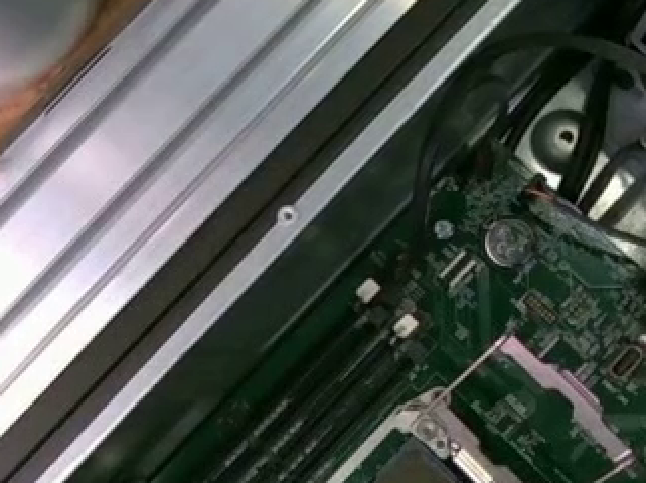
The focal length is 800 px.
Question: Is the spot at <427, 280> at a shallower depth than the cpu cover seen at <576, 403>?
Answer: No

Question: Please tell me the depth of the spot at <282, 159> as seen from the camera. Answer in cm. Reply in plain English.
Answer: The spot at <282, 159> is at a depth of 19.3 cm.

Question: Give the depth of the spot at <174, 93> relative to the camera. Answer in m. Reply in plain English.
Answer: The spot at <174, 93> appears at a camera distance of 0.381 m.

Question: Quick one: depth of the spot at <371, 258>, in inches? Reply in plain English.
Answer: The spot at <371, 258> has a depth from the camera of 13.1 in.

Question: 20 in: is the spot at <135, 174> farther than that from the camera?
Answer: No

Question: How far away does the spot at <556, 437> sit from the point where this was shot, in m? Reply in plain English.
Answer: The spot at <556, 437> has a depth from the camera of 0.315 m.

